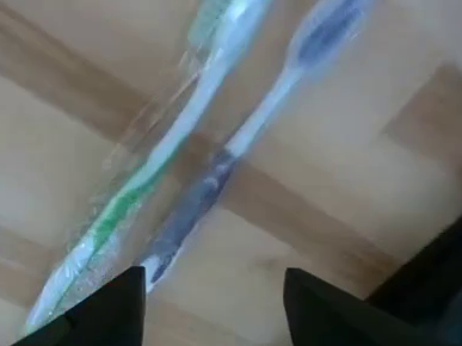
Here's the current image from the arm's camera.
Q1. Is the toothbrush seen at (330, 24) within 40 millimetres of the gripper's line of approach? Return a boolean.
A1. false

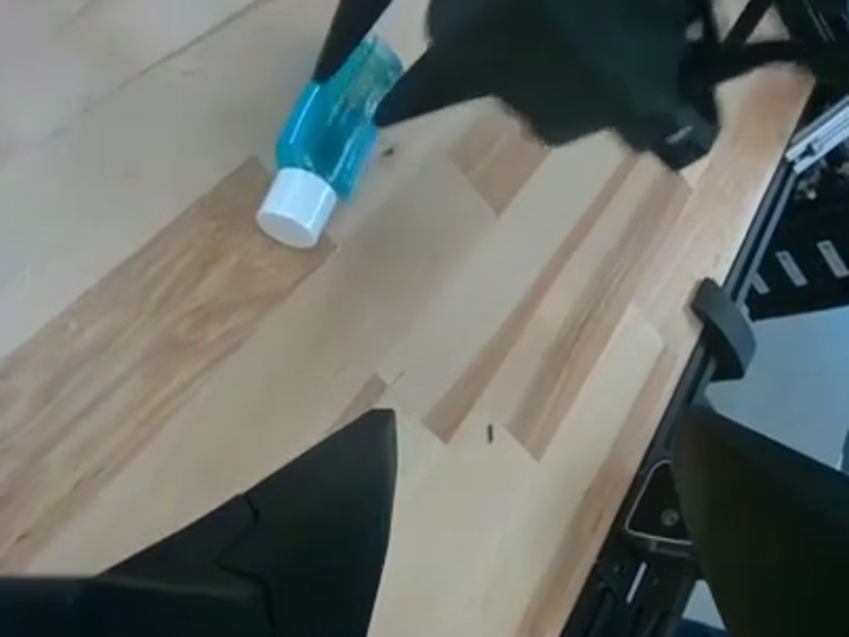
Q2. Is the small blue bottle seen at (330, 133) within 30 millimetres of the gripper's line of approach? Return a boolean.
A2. false

